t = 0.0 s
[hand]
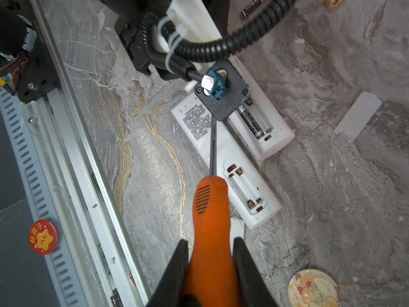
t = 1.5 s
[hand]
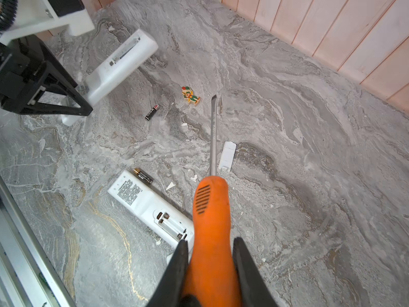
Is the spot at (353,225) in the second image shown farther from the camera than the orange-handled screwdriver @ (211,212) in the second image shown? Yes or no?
yes
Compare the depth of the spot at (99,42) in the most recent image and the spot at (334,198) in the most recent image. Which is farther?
the spot at (99,42) in the most recent image
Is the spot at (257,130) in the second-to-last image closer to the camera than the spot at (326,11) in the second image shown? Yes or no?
yes
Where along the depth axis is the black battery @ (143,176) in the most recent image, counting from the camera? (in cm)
34.6 centimeters
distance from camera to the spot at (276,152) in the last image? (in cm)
36.1 centimeters
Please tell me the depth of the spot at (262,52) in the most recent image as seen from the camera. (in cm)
46.4 centimeters
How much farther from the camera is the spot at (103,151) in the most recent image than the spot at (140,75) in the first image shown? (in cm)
10.4 centimeters
